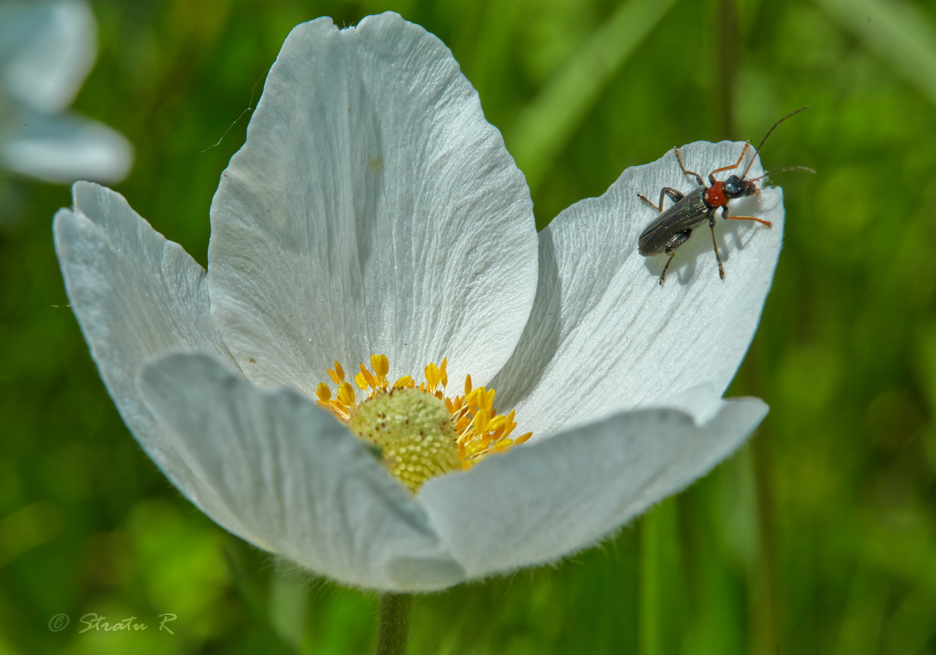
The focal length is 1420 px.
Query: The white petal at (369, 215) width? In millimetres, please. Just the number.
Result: 26
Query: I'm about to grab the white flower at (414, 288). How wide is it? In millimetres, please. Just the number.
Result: 56
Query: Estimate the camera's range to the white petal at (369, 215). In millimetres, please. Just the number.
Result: 119
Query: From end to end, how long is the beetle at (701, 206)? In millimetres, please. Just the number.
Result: 17
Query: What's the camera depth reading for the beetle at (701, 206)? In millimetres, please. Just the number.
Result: 113
